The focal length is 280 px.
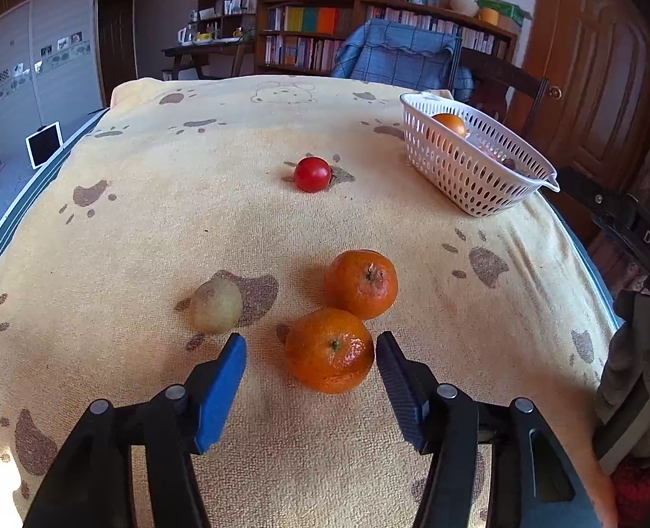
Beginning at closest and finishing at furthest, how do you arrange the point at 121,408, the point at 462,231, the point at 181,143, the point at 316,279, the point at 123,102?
the point at 121,408 → the point at 316,279 → the point at 462,231 → the point at 181,143 → the point at 123,102

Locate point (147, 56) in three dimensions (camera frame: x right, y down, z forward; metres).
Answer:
(-2.775, -3.366, 2.799)

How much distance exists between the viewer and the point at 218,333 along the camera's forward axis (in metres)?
0.129

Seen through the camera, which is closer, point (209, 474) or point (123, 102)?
point (209, 474)

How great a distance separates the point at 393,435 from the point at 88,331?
17.9cm

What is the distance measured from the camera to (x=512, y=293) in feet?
0.611

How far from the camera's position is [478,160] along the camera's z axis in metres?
0.185

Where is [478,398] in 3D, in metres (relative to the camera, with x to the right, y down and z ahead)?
(0.090, 0.077, 0.129)

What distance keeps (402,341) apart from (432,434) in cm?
9.0

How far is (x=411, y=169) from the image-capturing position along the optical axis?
0.907ft

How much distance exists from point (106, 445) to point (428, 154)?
0.286m

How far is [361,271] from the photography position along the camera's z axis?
0.451 ft

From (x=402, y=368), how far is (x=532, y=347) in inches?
5.77

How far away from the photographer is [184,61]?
202.3cm

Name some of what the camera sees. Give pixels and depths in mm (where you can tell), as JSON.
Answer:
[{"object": "tablet", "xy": [44, 143]}, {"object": "red tomato", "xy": [312, 174], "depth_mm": 211}, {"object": "pale brown fruit", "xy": [215, 305], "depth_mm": 124}, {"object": "yellow paw-print cloth", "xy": [134, 248], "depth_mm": 162}, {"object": "white basket", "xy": [471, 172], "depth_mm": 198}, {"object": "orange", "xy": [329, 352], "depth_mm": 109}]

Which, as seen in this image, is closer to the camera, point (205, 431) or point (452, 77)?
point (205, 431)

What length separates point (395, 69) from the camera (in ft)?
3.232

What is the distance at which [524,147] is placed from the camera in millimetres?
255
